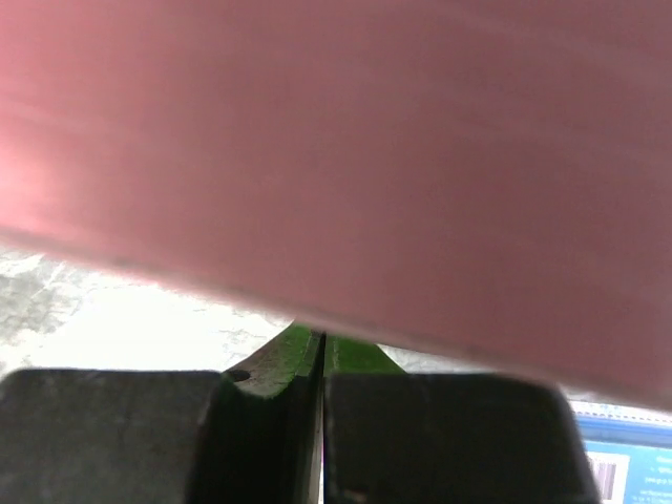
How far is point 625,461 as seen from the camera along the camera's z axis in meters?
0.196

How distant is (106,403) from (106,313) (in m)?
0.205

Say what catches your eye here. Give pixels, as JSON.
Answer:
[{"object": "pink board", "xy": [336, 158]}]

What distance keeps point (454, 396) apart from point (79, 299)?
22.7 cm

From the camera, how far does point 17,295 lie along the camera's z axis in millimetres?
207

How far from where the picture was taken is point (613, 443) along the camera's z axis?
19.7 centimetres

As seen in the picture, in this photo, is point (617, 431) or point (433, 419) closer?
point (433, 419)

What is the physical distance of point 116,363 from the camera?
0.210 m

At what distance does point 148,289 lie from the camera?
209 millimetres

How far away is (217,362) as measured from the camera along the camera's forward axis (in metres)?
0.211

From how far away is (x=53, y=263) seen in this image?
0.680 feet

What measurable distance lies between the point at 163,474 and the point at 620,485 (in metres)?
0.242

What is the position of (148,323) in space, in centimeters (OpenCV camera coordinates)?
(-10.0, 3.8, 21.0)

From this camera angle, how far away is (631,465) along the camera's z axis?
196 millimetres

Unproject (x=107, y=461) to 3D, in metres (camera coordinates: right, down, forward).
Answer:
(-0.017, 0.015, 0.029)

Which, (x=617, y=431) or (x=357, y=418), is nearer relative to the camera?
(x=357, y=418)

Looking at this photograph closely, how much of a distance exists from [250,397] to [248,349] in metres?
0.178
